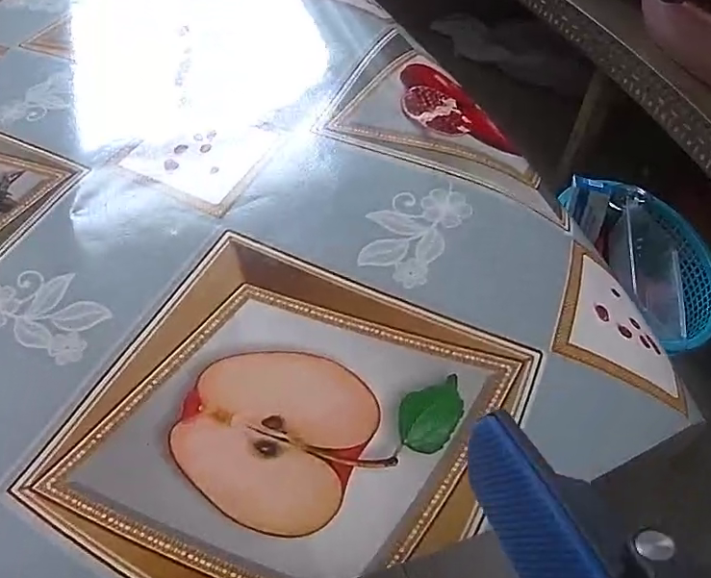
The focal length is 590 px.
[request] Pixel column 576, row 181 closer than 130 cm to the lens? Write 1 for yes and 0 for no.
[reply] 1
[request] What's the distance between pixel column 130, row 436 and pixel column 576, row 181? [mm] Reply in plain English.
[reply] Straight-line distance, pixel column 130, row 436 to pixel column 576, row 181: 603 mm.
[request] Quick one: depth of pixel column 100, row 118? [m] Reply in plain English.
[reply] From the lens, pixel column 100, row 118 is about 0.277 m away.
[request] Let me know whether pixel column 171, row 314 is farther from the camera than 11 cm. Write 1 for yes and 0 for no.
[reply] 1
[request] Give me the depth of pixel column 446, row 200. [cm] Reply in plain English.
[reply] Pixel column 446, row 200 sits 26.2 cm from the camera.
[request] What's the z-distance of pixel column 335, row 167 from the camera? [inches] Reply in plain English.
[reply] From the viewpoint of this photo, pixel column 335, row 167 is 10.6 in away.
